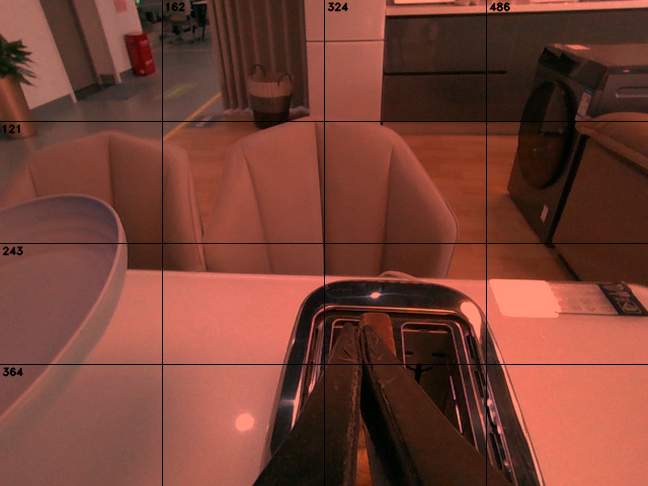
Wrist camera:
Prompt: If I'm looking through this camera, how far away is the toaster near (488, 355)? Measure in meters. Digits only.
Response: 0.282

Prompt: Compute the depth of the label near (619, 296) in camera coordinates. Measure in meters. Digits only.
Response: 0.613

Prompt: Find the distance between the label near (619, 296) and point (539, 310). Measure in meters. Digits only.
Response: 0.140

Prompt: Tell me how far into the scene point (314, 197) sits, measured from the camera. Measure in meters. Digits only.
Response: 0.849

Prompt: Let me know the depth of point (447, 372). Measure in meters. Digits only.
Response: 0.316

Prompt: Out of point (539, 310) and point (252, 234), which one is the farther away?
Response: point (252, 234)

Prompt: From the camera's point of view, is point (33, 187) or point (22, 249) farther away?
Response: point (33, 187)

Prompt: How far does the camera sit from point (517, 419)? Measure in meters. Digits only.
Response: 0.241

